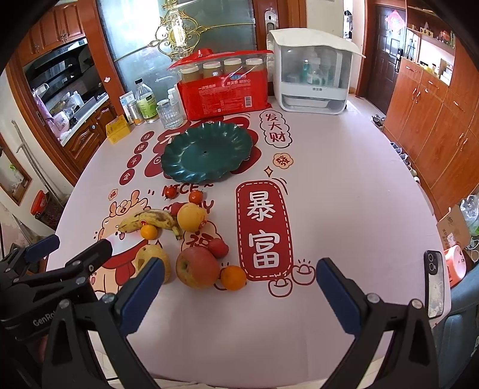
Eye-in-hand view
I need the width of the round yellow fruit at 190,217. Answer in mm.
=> 47 mm
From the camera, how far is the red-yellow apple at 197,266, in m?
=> 0.245 m
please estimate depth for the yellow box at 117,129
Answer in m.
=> 0.570 m
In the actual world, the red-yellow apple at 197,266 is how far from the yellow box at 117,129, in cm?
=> 67.6 cm
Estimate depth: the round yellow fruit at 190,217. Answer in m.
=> 0.305 m
